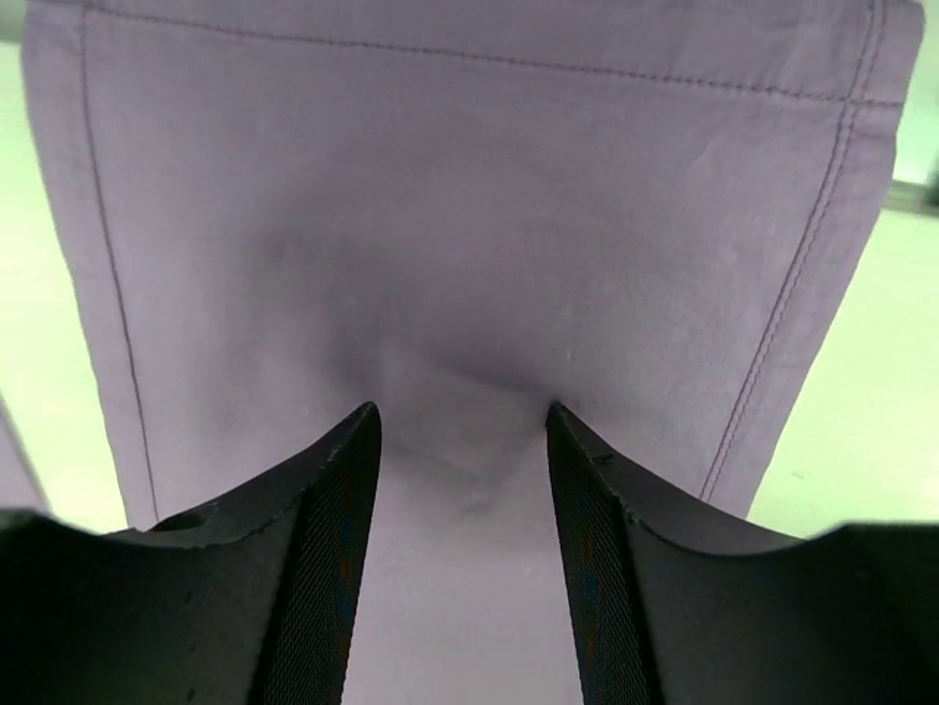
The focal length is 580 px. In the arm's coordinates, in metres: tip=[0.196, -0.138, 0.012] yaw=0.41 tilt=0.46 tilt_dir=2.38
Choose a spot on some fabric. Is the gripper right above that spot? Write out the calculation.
Fabric: pixel (458, 213)
Going straight down, the gripper lands at: (464, 411)
Error right in the image ≈ -0.002 m
Error up in the image ≈ 0.052 m
Image right, in the arm's axes = (cos(yaw), sin(yaw)) = (cos(0.41), sin(0.41)) = (0.917, 0.399)
Image up, in the arm's axes = (-sin(yaw), cos(yaw)) = (-0.399, 0.917)
Move = error right × image right + error up × image up = -0.002 × (0.917, 0.399) + 0.052 × (-0.399, 0.917) = (-0.023, 0.047) m
New position = tip + move = (0.196, -0.138) + (-0.023, 0.047) = (0.173, -0.091) m
Distance to move = √((-0.023)² + 0.047²) = 0.052 m
Lined up (within 0.02 m)? 0.052 ≥ 0.02, so no
